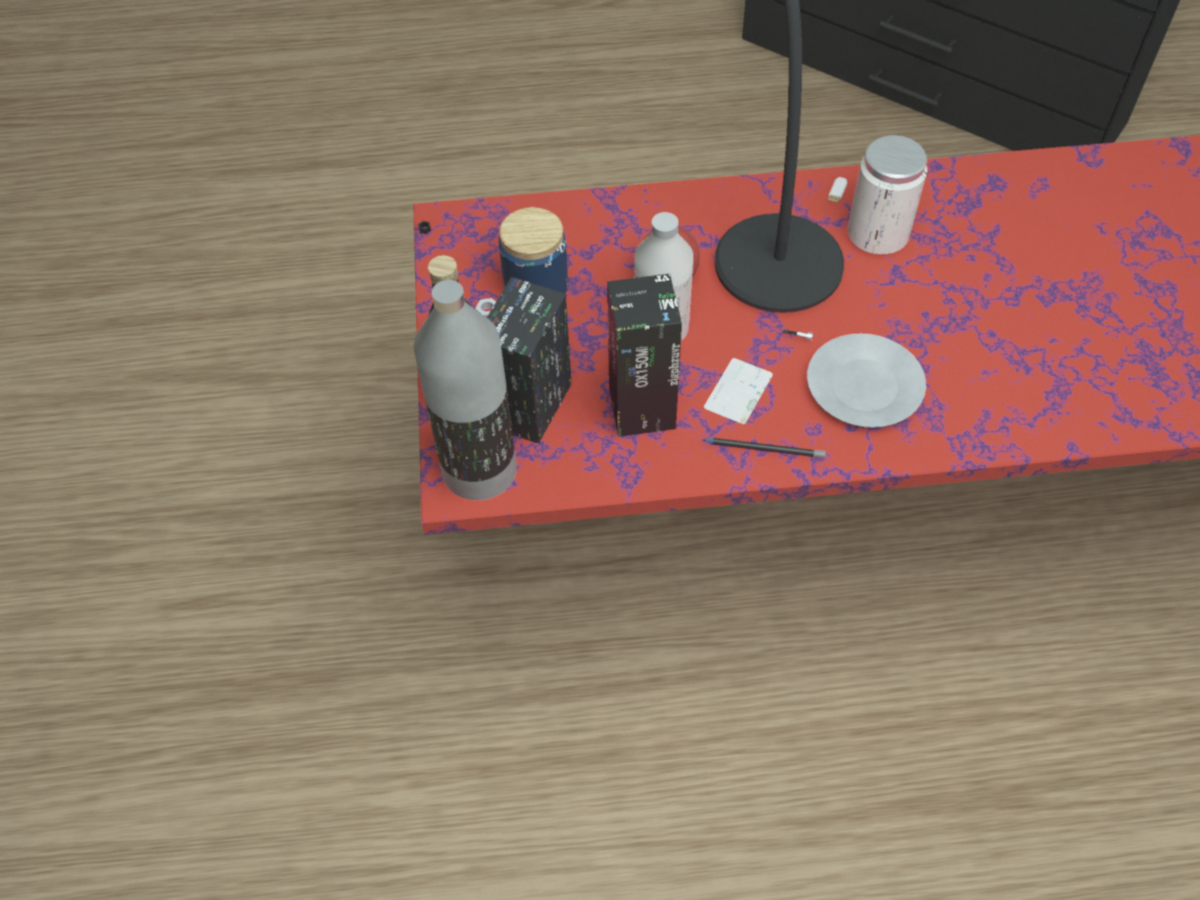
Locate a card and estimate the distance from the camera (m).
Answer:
[738, 391], 1.501 m

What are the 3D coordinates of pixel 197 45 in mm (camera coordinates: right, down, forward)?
(-941, -946, 2880)

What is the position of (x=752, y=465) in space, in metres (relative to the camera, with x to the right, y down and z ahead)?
(0.178, 0.018, 1.441)

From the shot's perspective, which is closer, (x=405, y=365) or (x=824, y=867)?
(x=824, y=867)

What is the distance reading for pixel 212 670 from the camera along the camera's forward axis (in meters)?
1.99

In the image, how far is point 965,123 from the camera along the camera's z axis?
264.3 cm

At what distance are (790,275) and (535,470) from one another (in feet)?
1.41

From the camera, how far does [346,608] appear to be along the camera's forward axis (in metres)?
2.05

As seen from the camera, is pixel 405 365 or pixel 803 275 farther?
pixel 405 365

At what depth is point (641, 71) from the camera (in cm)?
279.8

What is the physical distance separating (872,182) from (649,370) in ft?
1.34

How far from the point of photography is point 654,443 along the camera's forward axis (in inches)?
57.52

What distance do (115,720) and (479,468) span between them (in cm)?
94.6

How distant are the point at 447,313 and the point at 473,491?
0.28 metres

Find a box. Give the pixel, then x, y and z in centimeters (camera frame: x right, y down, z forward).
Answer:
(643,353), at (4.7, -10.5, 134.2)

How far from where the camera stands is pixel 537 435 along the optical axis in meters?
1.45

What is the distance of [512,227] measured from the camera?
1.52m

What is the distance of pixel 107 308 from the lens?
2427mm

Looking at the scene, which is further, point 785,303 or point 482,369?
point 785,303
